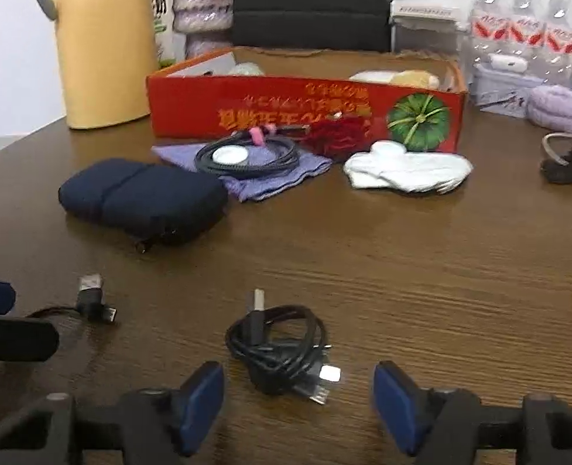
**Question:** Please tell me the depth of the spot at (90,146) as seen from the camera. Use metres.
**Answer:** 0.471 m

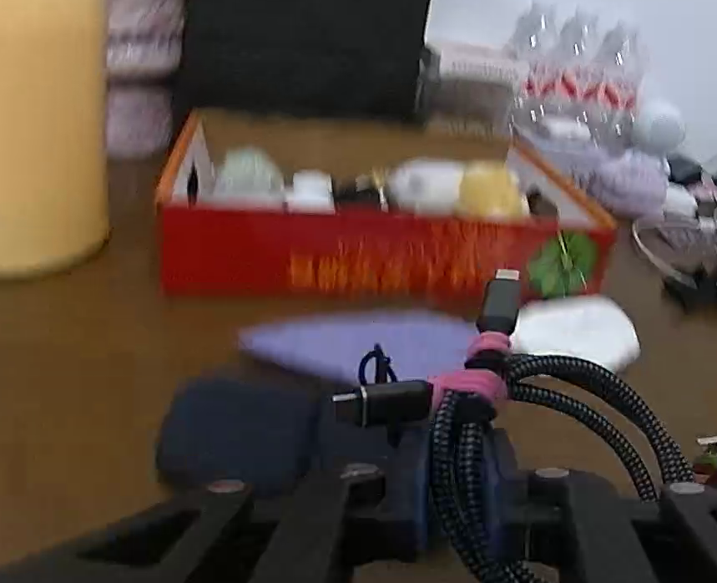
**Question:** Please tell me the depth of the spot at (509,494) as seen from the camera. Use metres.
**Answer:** 0.104 m

